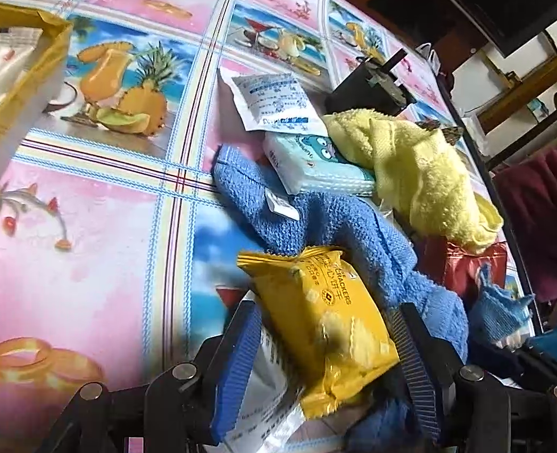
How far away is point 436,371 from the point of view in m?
0.075

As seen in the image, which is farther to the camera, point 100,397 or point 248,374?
point 248,374

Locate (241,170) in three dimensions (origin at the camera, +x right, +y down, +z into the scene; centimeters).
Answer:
(-2.3, -3.4, 19.8)

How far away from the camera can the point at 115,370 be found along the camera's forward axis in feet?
0.382

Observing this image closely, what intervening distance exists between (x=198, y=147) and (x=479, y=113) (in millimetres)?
2511

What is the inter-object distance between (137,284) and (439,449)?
215mm

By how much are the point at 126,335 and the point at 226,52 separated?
0.781 ft

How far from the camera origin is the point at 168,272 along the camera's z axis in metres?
0.151

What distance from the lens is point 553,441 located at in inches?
1.66

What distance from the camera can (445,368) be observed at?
2.97 inches

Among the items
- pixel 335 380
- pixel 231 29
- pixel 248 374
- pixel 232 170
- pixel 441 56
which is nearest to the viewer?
pixel 248 374

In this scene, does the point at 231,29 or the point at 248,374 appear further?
the point at 231,29

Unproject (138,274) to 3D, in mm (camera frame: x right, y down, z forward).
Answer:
(-66, 22, 143)

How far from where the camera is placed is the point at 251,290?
168mm

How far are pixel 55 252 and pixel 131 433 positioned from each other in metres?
0.095

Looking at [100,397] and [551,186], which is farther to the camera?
[551,186]

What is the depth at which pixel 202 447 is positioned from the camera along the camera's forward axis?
115 millimetres

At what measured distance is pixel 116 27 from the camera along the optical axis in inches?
8.14

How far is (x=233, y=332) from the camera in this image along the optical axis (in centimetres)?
9.9

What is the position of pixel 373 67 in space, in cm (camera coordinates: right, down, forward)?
(8.2, -14.6, 26.5)

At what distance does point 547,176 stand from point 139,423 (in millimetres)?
790

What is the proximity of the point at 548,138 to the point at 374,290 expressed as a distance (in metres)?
2.757

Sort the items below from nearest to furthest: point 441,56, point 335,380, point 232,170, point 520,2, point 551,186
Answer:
point 335,380
point 232,170
point 551,186
point 520,2
point 441,56
